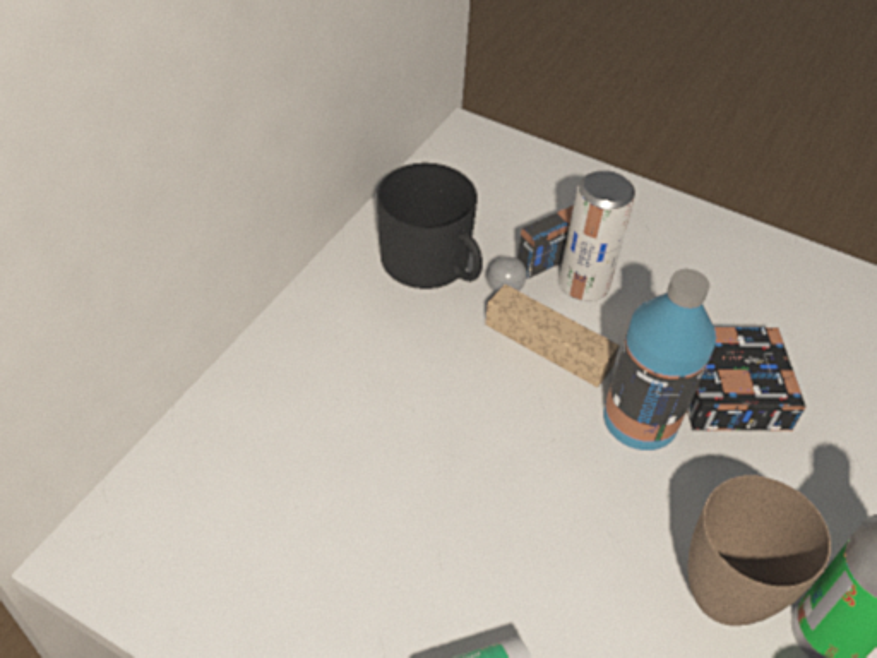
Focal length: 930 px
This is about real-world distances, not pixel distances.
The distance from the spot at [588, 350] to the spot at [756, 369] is 0.153 m.
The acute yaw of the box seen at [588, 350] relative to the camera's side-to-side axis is 36 deg.
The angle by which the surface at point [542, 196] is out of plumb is 90 deg.
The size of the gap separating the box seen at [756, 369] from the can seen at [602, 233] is 0.090 m.
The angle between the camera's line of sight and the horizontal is 49 deg.
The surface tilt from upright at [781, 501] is 2 deg.
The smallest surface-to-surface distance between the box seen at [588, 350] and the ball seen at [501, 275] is 0.006 m.
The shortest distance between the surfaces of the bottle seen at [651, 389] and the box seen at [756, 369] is 0.010 m.
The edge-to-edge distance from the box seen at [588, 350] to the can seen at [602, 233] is 0.052 m.
